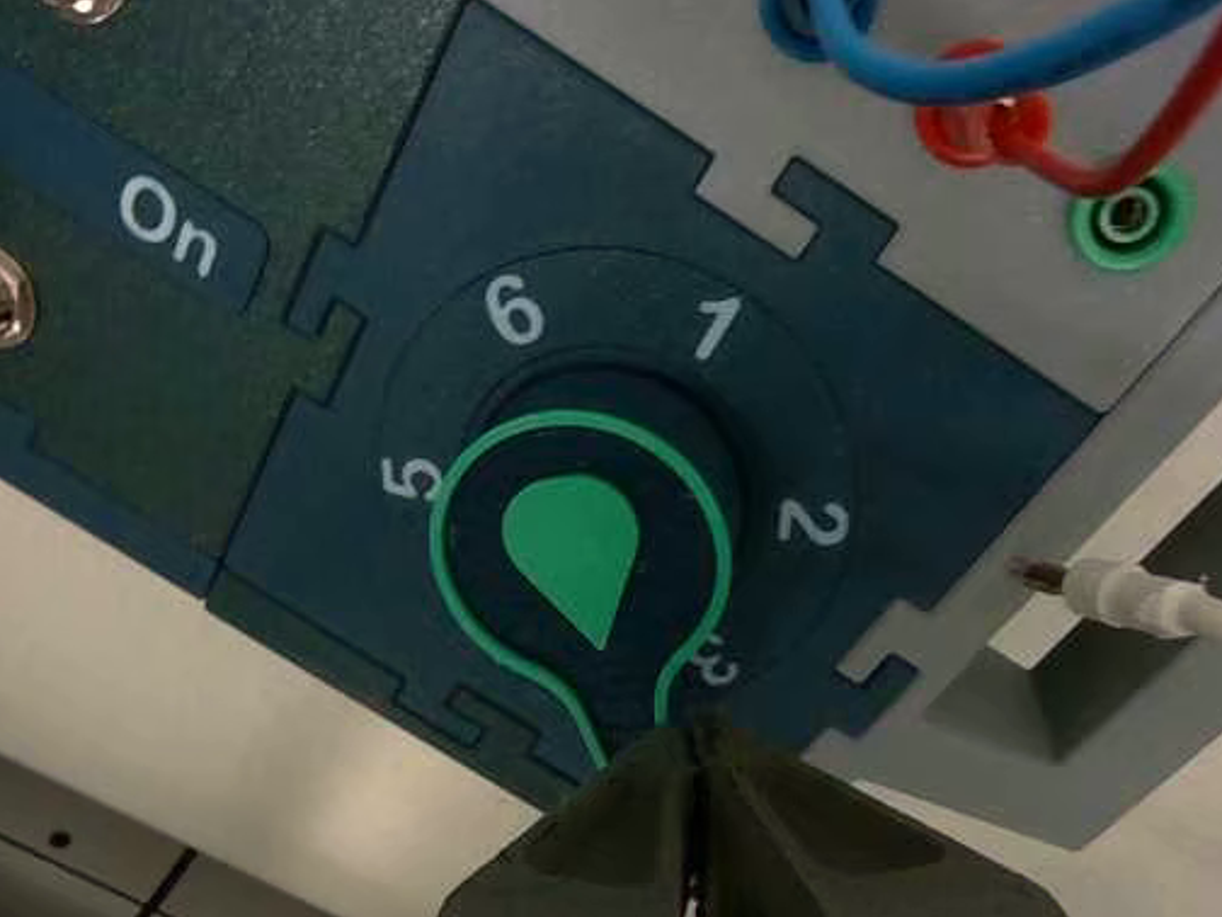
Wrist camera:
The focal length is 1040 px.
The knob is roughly 5 cm across.
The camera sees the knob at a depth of 14 cm.
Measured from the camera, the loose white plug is 12 cm away.
